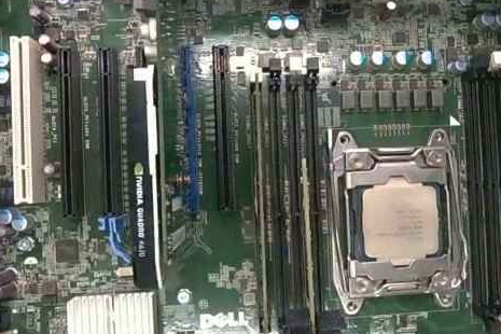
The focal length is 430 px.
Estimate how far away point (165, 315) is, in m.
0.233
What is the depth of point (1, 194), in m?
0.221
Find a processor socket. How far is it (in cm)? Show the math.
Position in the image: (394, 208)
Edge pixels: (393, 148), (401, 294)
Size in the image = sqrt((401 - 393)^2 + (294 - 148)^2) = 146 px
Real size: about 8.2 cm
Distance from the camera = focal length * real size / size in the image = 430 * 8.2 / 146 = 24.2 cm
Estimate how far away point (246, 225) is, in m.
0.237
